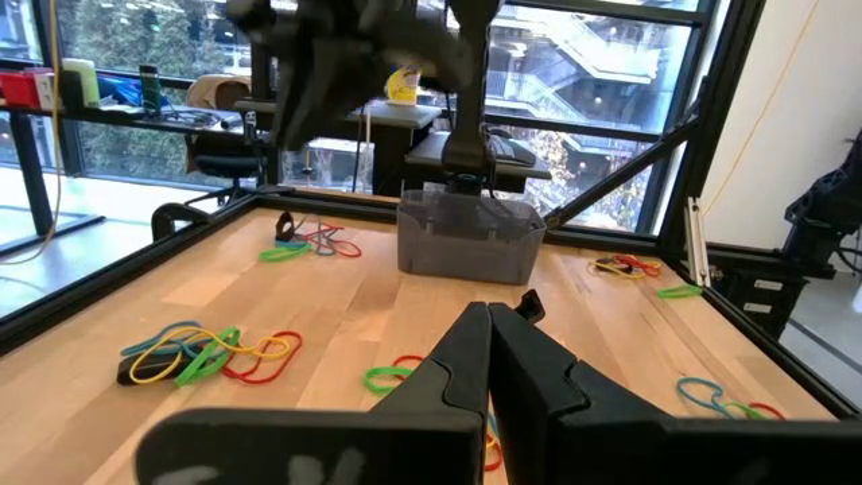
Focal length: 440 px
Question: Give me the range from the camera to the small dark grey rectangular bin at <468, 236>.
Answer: Estimated at 21.7 in.

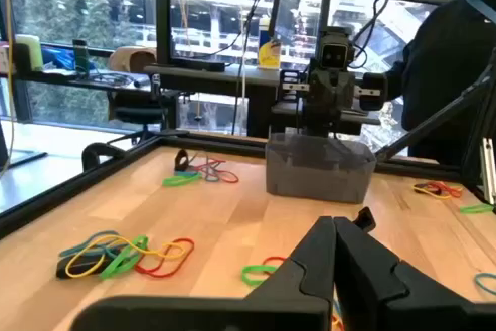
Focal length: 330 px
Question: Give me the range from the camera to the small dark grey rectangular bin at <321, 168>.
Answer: Estimated at 21.7 in.

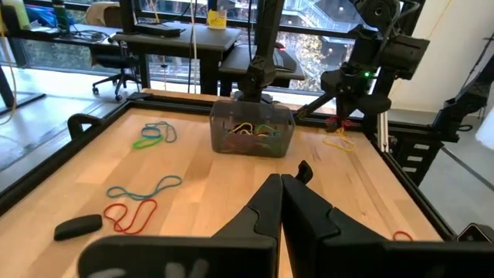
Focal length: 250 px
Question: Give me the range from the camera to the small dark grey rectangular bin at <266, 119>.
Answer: Estimated at 26.4 in.

